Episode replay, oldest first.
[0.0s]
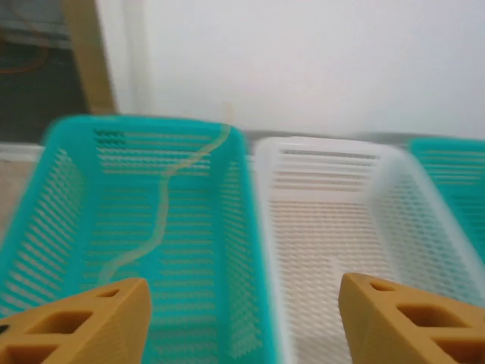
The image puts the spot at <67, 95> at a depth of 1593 mm.
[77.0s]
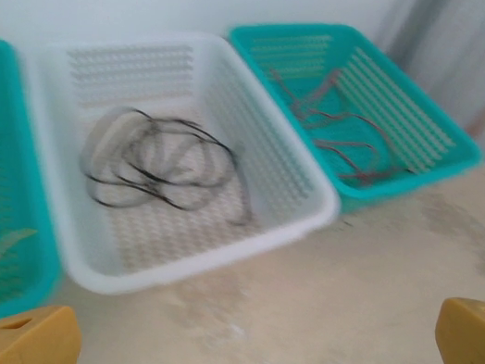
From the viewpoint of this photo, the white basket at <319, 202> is 382 mm away.
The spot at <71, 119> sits 483 mm from the camera.
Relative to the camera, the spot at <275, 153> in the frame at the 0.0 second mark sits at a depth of 462 mm.
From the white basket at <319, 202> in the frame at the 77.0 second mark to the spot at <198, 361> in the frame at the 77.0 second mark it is 201 mm.
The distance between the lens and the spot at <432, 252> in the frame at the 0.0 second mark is 401 mm.
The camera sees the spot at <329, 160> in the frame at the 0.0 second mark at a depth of 486 mm.
